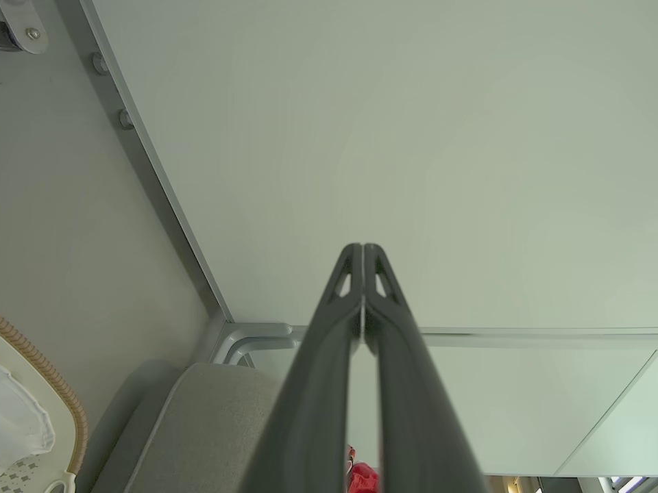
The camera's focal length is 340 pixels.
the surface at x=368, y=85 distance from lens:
0.50 metres
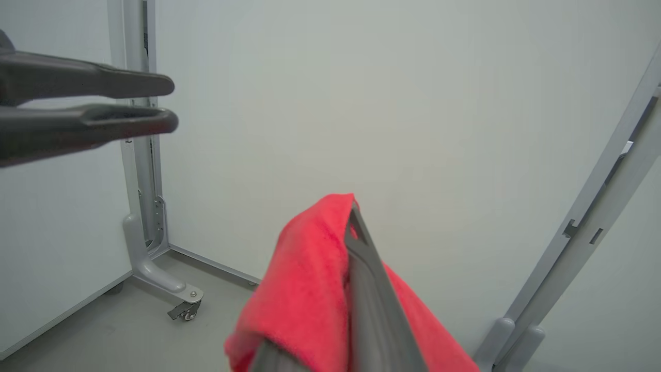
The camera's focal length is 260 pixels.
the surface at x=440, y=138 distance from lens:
0.49 metres
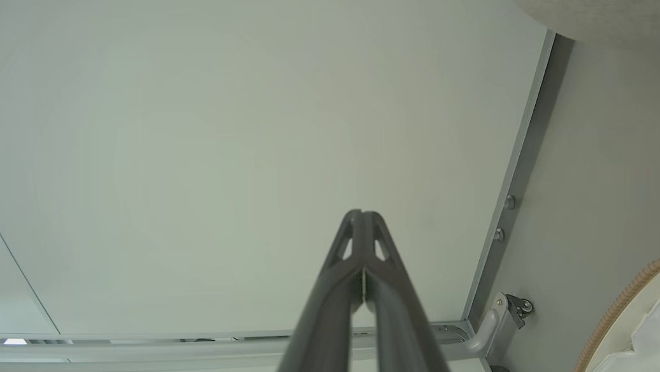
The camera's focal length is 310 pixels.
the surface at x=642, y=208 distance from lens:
0.44 metres
